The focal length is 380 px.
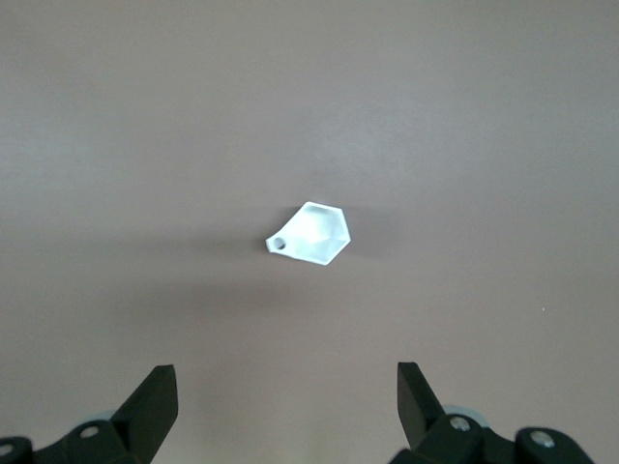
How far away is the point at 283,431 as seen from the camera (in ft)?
2.100

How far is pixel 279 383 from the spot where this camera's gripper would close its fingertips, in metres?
0.504

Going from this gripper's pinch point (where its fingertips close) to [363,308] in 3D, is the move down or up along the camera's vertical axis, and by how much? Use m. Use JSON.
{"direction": "down", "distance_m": 0.063}

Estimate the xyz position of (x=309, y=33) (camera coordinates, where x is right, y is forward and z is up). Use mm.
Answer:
(-3, 547, 294)

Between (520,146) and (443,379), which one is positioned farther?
(443,379)

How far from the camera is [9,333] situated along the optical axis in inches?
24.29

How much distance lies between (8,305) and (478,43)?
33.39 inches

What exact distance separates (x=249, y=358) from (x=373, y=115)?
0.437m

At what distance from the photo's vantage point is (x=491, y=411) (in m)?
0.632

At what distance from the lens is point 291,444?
0.643m

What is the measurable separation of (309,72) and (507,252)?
16.44 inches

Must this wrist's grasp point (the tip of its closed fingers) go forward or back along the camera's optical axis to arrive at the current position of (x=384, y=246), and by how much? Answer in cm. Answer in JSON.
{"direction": "forward", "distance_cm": 42.9}

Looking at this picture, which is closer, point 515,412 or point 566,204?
point 566,204

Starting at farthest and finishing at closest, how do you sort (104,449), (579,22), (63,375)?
(63,375), (579,22), (104,449)

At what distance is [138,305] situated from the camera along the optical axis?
0.609m

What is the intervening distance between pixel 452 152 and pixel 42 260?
67.3cm

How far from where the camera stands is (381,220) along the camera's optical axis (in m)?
0.587

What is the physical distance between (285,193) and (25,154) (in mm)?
408

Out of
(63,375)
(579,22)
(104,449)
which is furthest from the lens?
(63,375)

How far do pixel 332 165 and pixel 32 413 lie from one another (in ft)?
2.165

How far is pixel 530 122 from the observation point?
56.3cm

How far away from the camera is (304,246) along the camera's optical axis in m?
0.565

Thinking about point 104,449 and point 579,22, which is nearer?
point 104,449

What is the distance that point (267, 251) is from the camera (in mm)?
596

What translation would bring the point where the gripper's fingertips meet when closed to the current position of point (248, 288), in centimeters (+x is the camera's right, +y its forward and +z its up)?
(-9.2, 44.0, -2.9)

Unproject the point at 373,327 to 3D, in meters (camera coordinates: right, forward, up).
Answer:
(0.101, 0.612, -0.153)

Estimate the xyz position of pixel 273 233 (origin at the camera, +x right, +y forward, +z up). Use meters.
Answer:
(-0.061, 0.591, 0.000)
